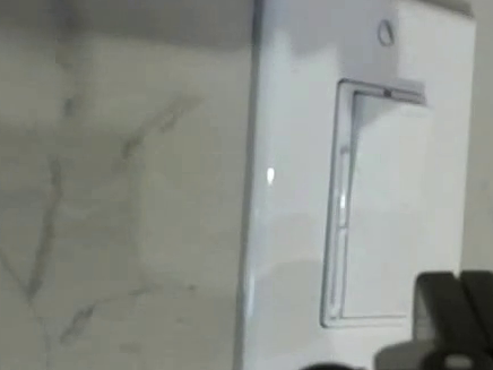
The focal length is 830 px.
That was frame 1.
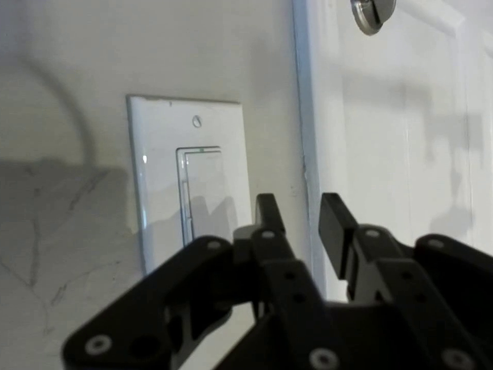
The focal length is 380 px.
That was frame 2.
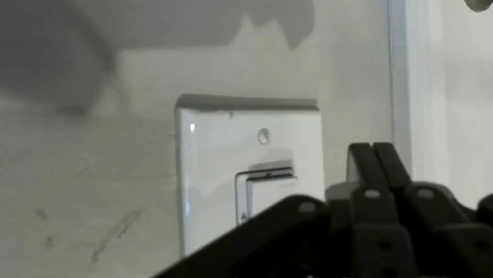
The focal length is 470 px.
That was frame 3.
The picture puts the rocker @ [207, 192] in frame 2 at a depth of 22.3 centimeters.
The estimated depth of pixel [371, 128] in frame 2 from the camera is 40.2 centimeters.
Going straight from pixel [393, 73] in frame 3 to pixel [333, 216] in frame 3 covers 18.1 centimeters.
